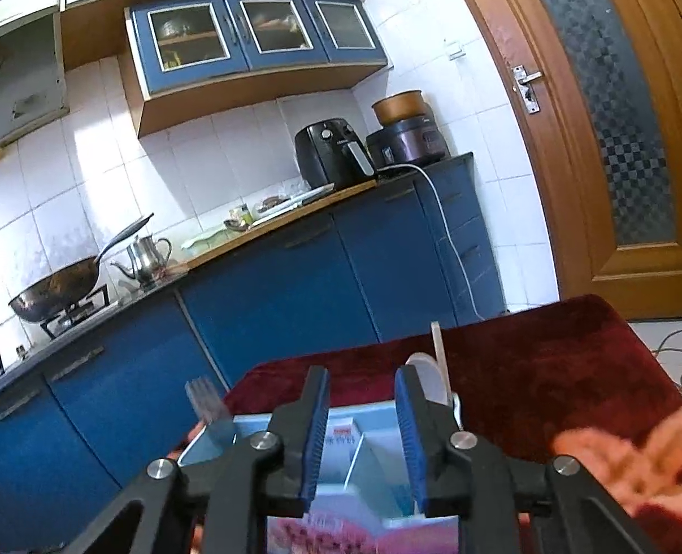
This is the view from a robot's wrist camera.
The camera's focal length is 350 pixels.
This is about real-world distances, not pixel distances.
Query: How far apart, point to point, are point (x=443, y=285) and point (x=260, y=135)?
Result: Estimated: 0.96 m.
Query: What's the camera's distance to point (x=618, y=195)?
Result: About 0.89 m.
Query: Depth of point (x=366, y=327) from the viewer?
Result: Close to 1.01 m.
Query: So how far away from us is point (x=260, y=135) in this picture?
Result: The depth is 1.35 m.
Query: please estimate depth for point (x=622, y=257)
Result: Around 0.95 m.
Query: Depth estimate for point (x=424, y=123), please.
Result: The camera is 1.27 m from point (x=424, y=123).
